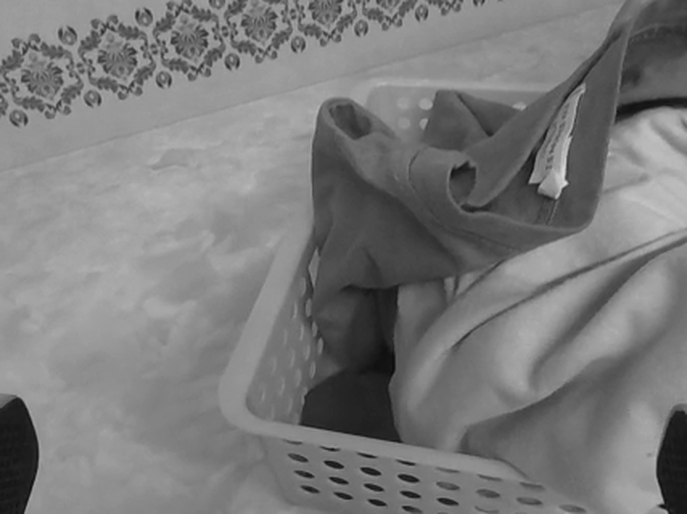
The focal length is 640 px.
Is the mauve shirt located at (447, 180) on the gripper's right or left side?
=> Right
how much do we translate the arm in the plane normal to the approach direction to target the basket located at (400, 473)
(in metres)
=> Right: 0.020 metres, down: 0.121 metres
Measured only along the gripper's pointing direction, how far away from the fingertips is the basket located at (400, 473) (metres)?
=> ~0.096 metres
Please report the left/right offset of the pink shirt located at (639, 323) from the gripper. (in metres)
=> Right: 0.085 metres
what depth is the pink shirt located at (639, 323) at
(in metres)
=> ~0.182 metres
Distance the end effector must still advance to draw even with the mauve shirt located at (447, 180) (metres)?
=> ~0.123 metres
